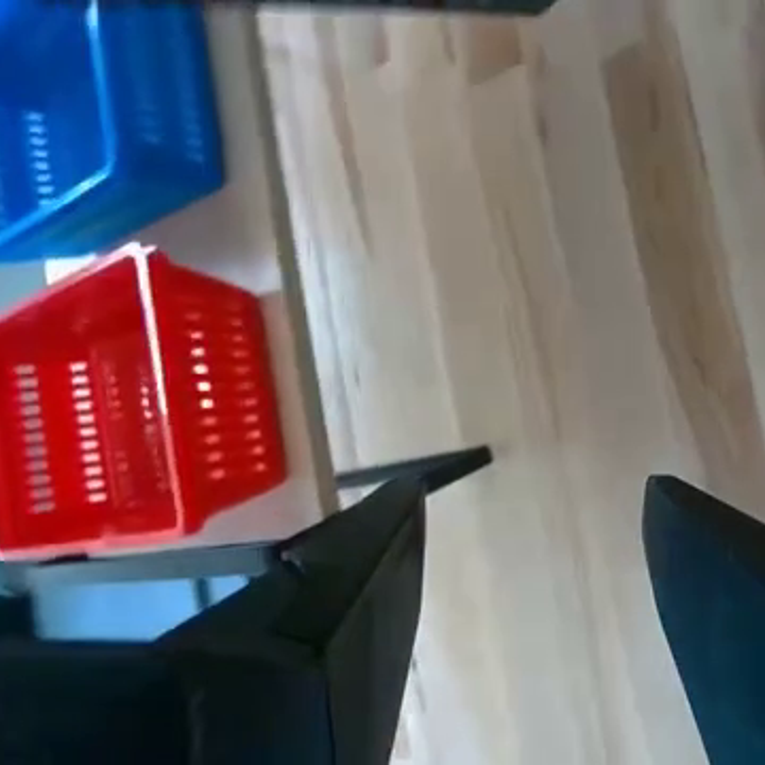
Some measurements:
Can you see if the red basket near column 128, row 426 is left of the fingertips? Yep.
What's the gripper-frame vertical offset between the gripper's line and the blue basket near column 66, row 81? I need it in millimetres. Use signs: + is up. +85
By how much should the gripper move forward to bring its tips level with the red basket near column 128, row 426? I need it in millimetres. 239
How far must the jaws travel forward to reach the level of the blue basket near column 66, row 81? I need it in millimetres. 291
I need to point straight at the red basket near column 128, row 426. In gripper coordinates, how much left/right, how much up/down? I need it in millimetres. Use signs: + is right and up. [-201, -88]
